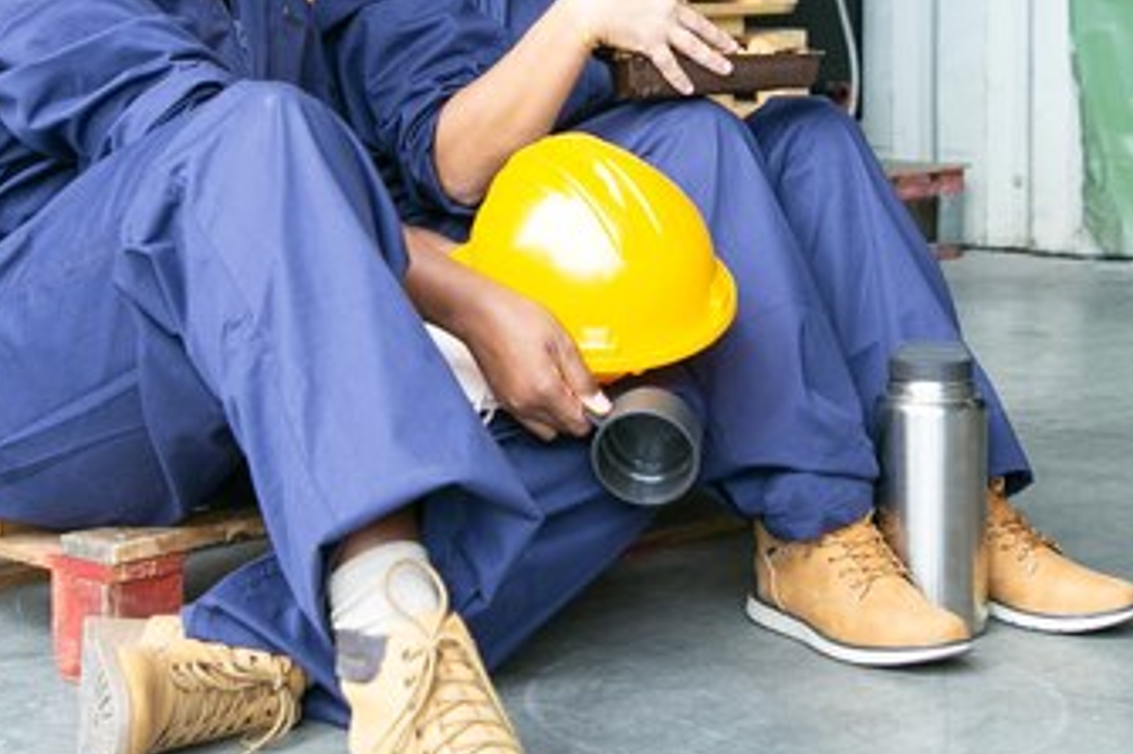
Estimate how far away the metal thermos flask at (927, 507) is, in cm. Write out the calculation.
Opposite edges: (936, 342), (936, 606)
True size ~ 34.5 cm
Size in the image = 606 - 342 = 264 px
Focal length ~ 2710 px
Depth = focal length * true size / size in the image = 2710 * 34.5 / 264 = 354.1 cm
